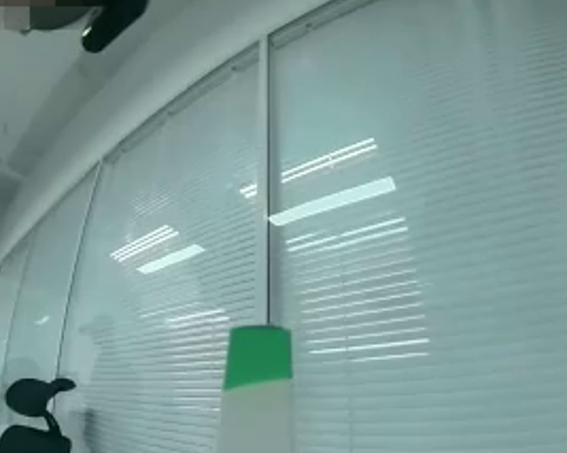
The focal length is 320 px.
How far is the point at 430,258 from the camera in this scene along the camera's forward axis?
0.523 meters

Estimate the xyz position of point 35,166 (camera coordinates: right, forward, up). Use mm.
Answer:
(-2468, 2790, 724)

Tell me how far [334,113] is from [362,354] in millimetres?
567

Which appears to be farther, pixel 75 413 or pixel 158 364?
pixel 75 413

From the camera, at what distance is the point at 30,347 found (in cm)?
135.1

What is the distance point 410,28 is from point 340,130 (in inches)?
13.95

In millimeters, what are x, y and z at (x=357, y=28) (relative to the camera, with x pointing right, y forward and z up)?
(216, 900, 577)

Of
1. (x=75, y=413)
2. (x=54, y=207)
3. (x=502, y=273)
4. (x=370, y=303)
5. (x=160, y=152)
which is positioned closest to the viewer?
(x=502, y=273)

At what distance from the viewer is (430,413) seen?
0.410 meters

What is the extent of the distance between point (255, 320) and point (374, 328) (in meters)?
0.257

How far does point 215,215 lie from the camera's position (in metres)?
0.875

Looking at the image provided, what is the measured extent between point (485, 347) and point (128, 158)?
1505mm

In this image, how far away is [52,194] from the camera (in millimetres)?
1936

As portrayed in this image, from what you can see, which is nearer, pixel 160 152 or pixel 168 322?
pixel 168 322

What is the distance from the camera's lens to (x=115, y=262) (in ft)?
3.608

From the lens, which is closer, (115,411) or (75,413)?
(115,411)

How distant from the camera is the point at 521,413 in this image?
344 millimetres

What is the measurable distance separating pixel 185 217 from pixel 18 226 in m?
2.494

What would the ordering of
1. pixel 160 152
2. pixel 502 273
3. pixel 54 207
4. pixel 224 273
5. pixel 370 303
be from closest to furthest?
pixel 502 273, pixel 370 303, pixel 224 273, pixel 160 152, pixel 54 207

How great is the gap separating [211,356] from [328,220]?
40.2 centimetres

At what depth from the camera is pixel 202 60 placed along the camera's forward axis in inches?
52.32

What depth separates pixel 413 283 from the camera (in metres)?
0.520

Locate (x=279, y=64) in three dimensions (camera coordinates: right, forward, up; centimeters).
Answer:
(-0.9, 103.3, 52.4)
